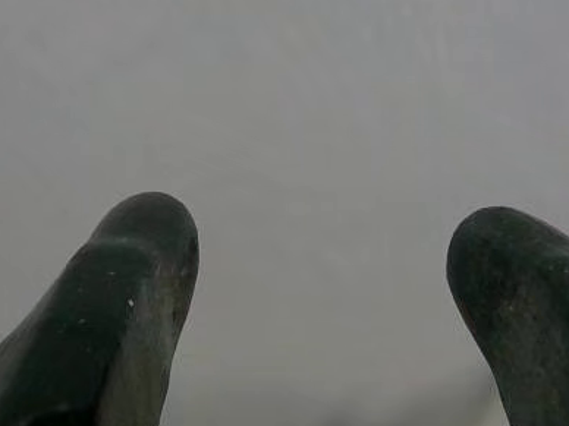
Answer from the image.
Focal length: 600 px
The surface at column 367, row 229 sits 12.4 inches from the camera.
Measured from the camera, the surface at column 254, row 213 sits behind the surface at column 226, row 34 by 3.2 inches.
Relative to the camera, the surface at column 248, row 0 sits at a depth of 8.3 inches.
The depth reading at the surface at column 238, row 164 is 10.8 inches.
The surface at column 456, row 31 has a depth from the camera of 8.8 inches.
